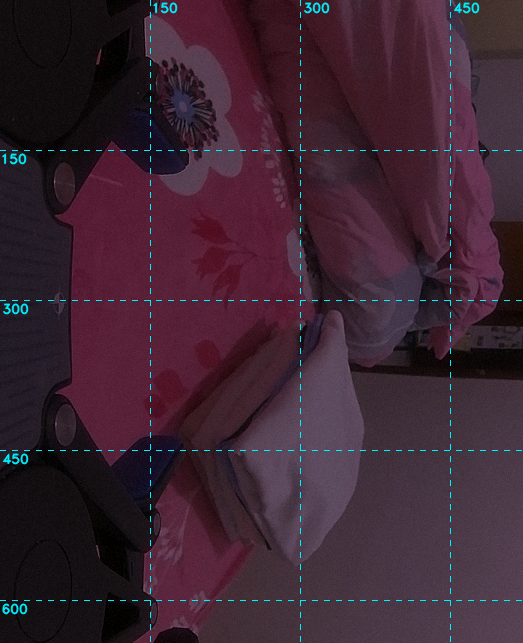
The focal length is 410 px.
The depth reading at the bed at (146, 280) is 437 millimetres.
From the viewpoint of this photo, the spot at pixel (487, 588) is 954 millimetres away.
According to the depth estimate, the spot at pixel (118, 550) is 86 millimetres from the camera.
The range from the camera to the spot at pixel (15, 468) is 51 millimetres.
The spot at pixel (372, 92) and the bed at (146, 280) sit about 431 millimetres from each other.
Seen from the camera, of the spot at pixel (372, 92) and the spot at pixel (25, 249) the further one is the spot at pixel (372, 92).
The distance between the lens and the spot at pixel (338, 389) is 512 millimetres.
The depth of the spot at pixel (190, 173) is 492 millimetres.
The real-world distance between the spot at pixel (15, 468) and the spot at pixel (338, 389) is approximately 484 millimetres.
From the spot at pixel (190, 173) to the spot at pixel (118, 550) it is 478 millimetres.
